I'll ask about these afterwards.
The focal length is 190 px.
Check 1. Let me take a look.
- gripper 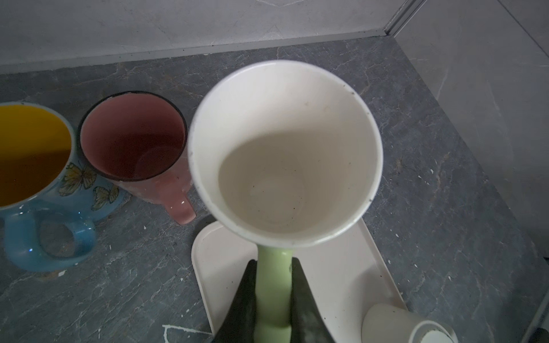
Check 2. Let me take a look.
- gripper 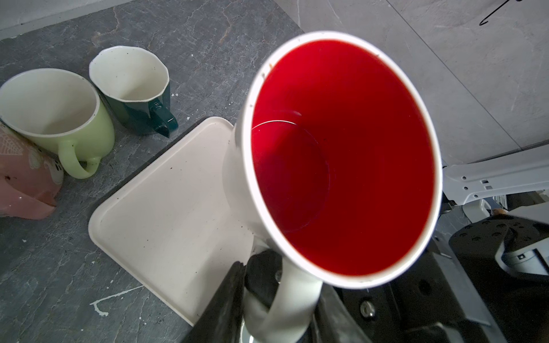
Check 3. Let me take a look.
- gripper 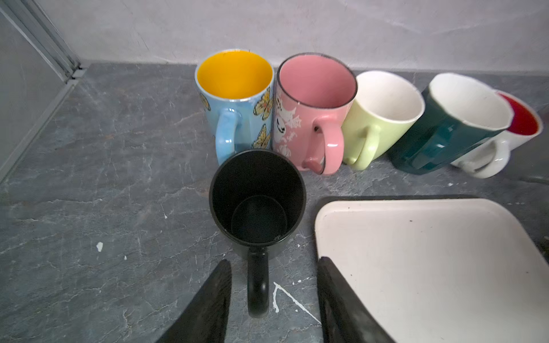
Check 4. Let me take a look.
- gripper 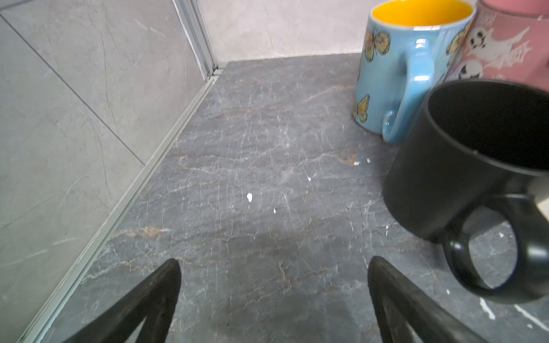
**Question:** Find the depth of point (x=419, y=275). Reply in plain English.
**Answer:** The camera sees point (x=419, y=275) at a depth of 0.154 m.

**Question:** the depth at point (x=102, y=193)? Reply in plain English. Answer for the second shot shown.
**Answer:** The scene depth at point (x=102, y=193) is 0.286 m.

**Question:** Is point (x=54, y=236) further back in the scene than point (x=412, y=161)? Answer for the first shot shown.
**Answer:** No

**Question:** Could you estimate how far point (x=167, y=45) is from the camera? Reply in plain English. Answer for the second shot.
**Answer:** Point (x=167, y=45) is at a depth of 0.412 m.

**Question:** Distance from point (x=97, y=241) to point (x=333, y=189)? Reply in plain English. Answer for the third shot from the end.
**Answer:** distance from point (x=333, y=189) to point (x=97, y=241) is roughly 0.317 m

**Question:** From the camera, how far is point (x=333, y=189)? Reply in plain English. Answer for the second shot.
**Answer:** The range from the camera to point (x=333, y=189) is 0.121 m.

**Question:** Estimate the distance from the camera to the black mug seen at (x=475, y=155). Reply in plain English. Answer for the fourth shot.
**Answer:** The black mug seen at (x=475, y=155) has a depth from the camera of 0.102 m.

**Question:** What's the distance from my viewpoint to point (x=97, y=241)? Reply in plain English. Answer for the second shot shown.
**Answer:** Point (x=97, y=241) has a depth from the camera of 0.257 m.

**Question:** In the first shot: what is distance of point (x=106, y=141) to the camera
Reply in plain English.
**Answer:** Point (x=106, y=141) lies at roughly 0.188 m from the camera.

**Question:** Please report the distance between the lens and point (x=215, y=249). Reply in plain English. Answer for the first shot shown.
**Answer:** As far as I can tell, point (x=215, y=249) is 0.265 m from the camera.

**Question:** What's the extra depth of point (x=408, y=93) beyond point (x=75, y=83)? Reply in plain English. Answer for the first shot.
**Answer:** The extra depth of point (x=408, y=93) over point (x=75, y=83) is 0.237 m.

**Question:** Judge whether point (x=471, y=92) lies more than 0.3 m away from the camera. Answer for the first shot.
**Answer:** Yes

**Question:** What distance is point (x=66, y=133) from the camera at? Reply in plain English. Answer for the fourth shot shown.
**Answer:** The camera's distance to point (x=66, y=133) comes out to 0.236 m.

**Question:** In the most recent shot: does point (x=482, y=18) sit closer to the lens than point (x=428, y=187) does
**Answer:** No

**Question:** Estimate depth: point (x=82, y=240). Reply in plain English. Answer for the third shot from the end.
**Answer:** The range from the camera to point (x=82, y=240) is 0.262 m.

